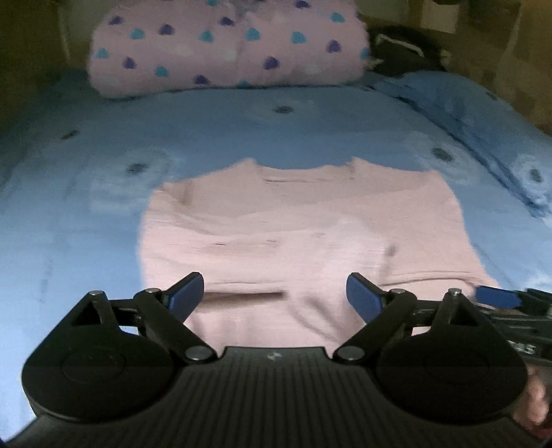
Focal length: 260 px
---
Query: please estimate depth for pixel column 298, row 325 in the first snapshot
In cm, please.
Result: 22.1cm.
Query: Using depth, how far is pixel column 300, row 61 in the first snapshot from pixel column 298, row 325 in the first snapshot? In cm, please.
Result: 66.0cm.
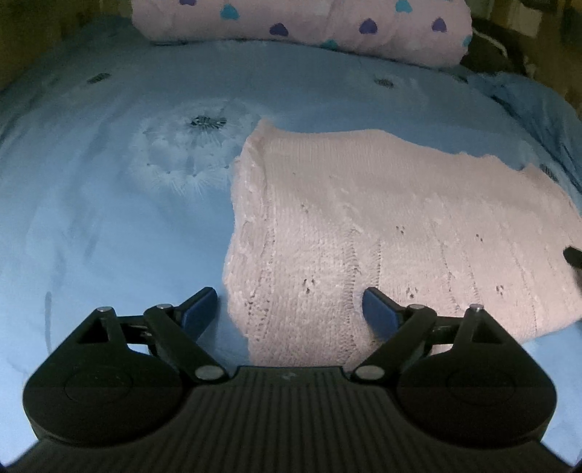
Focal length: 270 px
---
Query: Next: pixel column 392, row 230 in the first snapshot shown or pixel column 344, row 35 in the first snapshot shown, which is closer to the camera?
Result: Pixel column 392, row 230 in the first snapshot shown.
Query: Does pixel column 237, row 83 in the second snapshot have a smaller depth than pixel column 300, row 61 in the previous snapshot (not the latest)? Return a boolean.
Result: True
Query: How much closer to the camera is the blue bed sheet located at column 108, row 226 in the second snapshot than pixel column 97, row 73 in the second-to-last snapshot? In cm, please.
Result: 35.9cm.
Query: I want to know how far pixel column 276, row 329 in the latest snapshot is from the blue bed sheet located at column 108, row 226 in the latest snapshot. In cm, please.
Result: 16.8cm.
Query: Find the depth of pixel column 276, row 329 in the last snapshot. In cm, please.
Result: 13.3cm.
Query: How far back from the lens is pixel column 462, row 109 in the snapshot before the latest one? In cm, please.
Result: 52.9cm.
